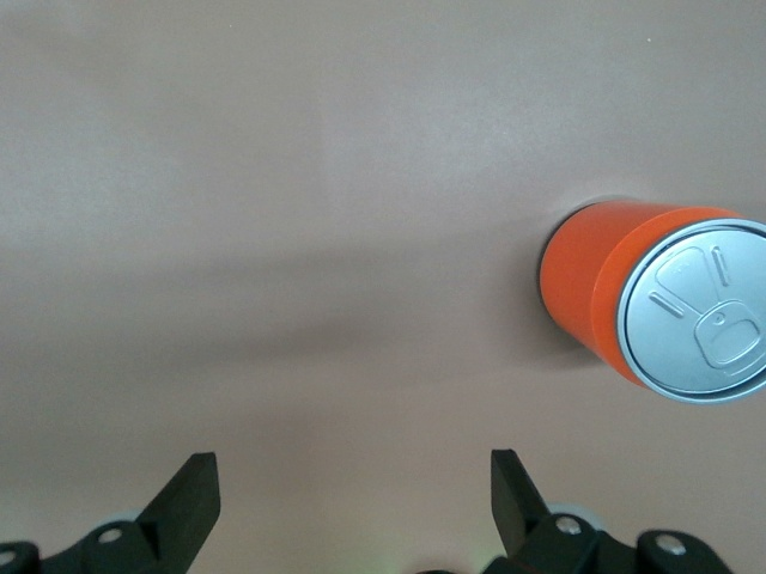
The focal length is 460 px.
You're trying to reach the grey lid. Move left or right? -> right
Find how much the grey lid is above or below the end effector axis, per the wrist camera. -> up by 0.022 m
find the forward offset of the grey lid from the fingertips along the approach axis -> about 0.232 m
